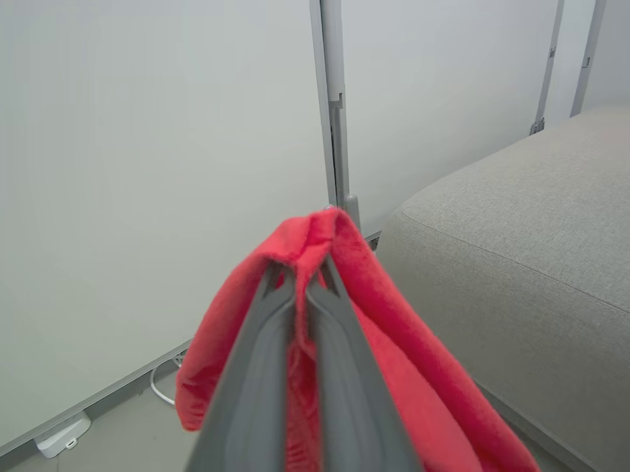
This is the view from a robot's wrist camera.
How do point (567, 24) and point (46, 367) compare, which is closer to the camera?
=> point (46, 367)
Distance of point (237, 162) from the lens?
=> The depth is 63.2 centimeters.
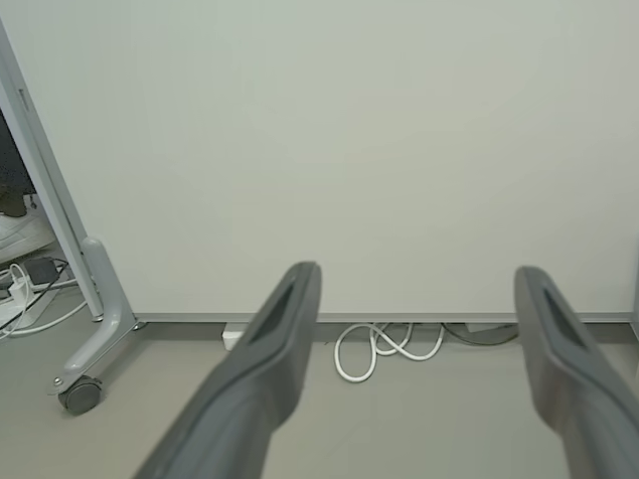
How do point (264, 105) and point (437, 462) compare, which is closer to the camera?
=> point (437, 462)
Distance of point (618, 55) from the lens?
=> The depth is 56.6 centimeters.
